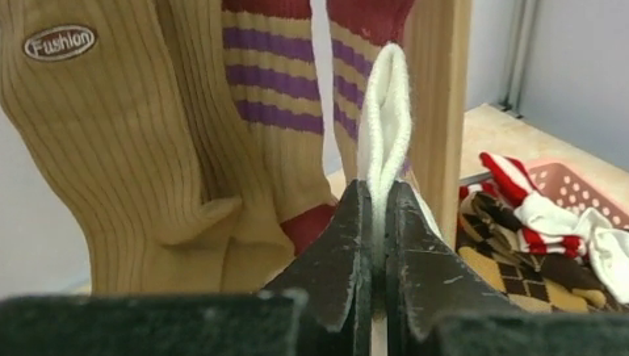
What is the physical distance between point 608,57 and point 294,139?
0.65 metres

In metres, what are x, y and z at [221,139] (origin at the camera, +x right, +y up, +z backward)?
(-0.047, 0.020, -0.298)

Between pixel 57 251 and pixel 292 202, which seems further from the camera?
pixel 57 251

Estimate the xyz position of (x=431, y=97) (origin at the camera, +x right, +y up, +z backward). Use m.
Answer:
(0.067, 0.046, -0.319)

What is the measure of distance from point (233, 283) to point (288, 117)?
0.364ft

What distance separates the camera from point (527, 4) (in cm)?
82.8

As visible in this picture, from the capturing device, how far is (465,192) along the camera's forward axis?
0.55 m

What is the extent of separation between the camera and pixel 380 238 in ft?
0.36

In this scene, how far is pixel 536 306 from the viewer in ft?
1.47

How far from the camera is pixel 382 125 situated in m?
0.15

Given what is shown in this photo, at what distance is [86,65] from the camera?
0.25 meters

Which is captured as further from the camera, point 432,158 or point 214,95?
point 432,158

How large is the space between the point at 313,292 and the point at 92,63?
20.5 cm

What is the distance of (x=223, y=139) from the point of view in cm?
29.8

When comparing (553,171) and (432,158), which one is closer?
(432,158)

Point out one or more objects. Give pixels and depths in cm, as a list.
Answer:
- red-and-white striped sock [518,189]: 53.8 cm
- brown argyle sock [518,268]: 47.6 cm

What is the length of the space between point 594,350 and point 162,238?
0.28m

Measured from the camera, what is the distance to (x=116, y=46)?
25.2cm
